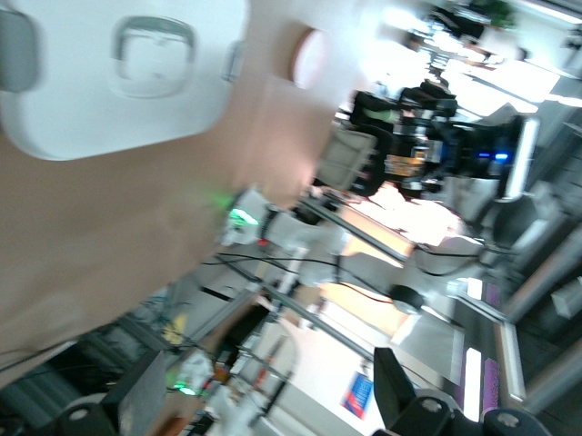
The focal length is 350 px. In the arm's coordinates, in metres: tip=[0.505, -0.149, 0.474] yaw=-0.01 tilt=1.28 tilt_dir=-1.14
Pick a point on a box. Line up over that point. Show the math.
Box: pixel (119, 82)
Spot straight below the gripper: left of the image
Error right in the image ≈ 0.143 m
Error up in the image ≈ -0.116 m
Image right, in the arm's axes = (cos(yaw), sin(yaw)) = (cos(-0.01), sin(-0.01)) = (1.000, -0.010)
Image up, in the arm's axes = (-sin(yaw), cos(yaw)) = (0.010, 1.000)
Move = error right * image right + error up * image up = 0.143 * (1.000, -0.010) + (-0.116) * (0.010, 1.000) = (0.142, -0.117) m
New position = tip + move = (0.505, -0.149) + (0.142, -0.117) = (0.647, -0.266) m
Length of the move = sqrt(0.142^2 + (-0.117)^2) = 0.184 m
Lined up before moving (within 0.02 m)? 0.184 >= 0.02, so no
